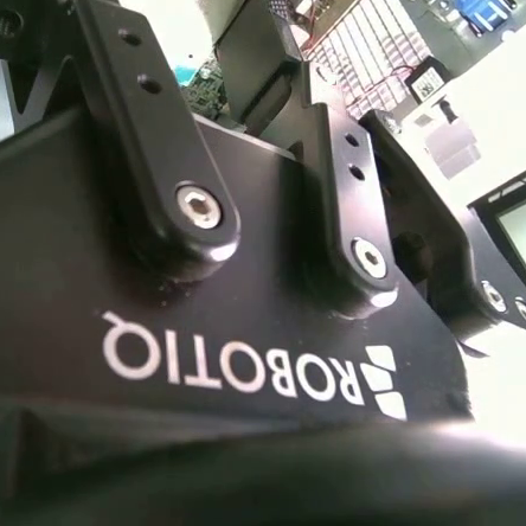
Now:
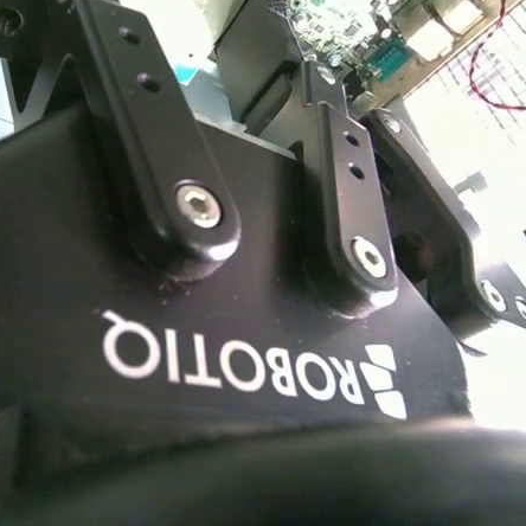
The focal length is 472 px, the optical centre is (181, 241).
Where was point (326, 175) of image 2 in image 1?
on the gripper
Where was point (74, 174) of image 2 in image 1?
on the gripper
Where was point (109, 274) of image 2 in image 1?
on the gripper
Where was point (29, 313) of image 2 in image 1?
on the gripper
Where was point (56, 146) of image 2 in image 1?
on the gripper
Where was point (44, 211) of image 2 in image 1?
on the gripper
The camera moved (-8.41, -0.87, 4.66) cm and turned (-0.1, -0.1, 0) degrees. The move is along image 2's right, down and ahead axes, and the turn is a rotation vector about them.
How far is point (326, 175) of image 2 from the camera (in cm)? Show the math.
Match in image 1: it moves with the camera, so can't triangulate
Estimated depth ≈ 10.0 cm
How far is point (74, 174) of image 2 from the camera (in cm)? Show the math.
Match in image 1: it moves with the camera, so can't triangulate
Estimated depth ≈ 7.7 cm
